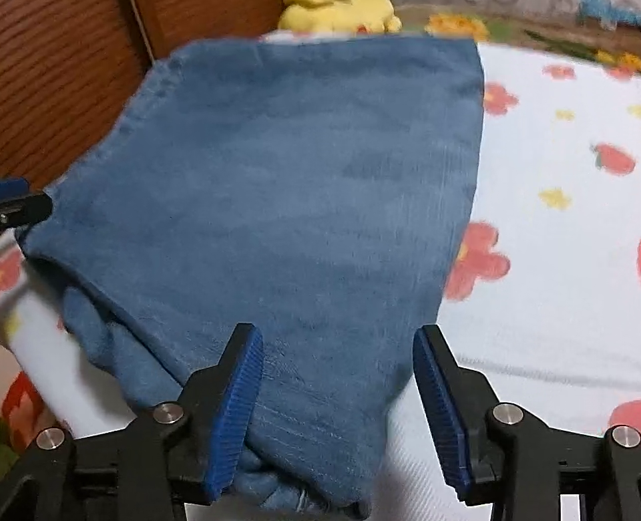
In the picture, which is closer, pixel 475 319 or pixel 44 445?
pixel 44 445

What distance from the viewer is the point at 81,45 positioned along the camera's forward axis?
0.66m

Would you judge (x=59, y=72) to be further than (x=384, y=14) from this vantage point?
No

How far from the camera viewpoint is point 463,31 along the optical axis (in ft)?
3.78

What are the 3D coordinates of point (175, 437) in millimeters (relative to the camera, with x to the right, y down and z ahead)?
(-28, 35, 73)

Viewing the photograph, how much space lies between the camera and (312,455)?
0.12m

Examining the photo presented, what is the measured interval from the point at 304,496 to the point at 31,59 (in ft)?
2.79

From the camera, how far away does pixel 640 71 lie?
0.89 metres

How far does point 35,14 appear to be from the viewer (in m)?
0.55

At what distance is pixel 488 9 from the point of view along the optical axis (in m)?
1.69

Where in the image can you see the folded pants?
(273, 203)

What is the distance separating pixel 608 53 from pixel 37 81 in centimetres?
154.8

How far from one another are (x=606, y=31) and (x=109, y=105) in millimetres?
1801

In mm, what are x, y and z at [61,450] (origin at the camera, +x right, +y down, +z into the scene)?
(-52, 39, 66)

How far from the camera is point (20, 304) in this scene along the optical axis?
215 mm

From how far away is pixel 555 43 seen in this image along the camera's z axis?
104.8 cm

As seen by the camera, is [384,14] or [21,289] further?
[384,14]

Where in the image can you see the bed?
(640, 377)
